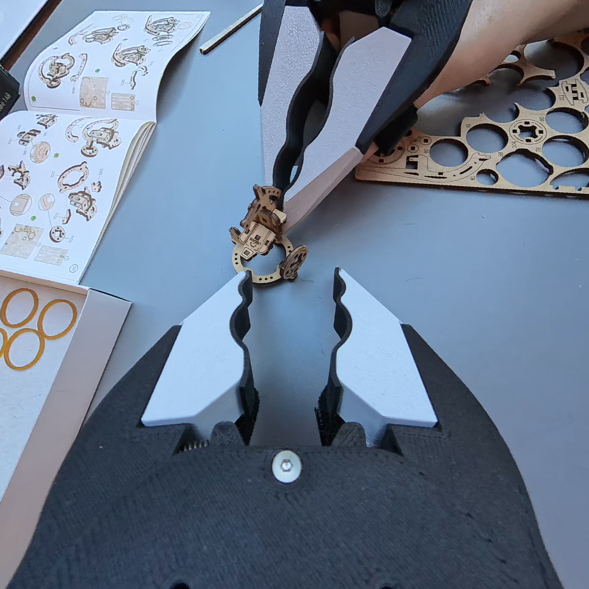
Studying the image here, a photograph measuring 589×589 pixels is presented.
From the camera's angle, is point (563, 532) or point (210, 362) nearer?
point (210, 362)

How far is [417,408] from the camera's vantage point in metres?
0.064

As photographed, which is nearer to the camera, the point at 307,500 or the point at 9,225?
the point at 307,500

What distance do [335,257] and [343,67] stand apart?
0.305ft

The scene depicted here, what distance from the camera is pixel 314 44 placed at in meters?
0.114

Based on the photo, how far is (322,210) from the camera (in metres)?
0.173

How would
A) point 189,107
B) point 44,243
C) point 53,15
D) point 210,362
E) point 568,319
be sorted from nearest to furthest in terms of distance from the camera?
point 210,362 < point 568,319 < point 44,243 < point 189,107 < point 53,15

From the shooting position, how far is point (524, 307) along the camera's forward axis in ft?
0.460

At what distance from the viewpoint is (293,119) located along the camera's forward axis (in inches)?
5.13

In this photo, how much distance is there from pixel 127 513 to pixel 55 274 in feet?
0.667

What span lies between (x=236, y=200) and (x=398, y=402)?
16.9 cm

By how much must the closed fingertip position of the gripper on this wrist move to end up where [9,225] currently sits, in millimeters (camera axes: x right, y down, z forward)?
(-226, -41, 43)

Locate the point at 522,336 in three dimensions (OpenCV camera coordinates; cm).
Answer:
(12.6, 2.3, 13.6)

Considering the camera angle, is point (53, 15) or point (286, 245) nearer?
point (286, 245)

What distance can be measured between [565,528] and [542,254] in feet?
0.448

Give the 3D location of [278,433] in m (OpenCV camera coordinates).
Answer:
(-0.009, 0.076, 0.136)

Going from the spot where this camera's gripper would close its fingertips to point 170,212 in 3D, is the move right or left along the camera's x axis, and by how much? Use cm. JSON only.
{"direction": "left", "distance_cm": 9.3}

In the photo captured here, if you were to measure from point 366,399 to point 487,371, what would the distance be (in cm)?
10.9

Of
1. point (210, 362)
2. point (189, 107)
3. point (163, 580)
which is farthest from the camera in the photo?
point (189, 107)

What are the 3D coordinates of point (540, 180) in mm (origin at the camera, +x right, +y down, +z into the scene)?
(160, -74, 161)

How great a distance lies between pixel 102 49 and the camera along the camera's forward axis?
0.232 meters

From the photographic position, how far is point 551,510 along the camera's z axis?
114 mm

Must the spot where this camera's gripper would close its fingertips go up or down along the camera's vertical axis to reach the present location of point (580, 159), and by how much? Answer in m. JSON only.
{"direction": "up", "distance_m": 0.074}

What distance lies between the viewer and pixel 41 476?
0.128 m

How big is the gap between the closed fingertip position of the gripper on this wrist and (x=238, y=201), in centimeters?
7.4

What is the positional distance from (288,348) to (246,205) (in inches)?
4.26

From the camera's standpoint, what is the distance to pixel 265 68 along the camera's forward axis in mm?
126
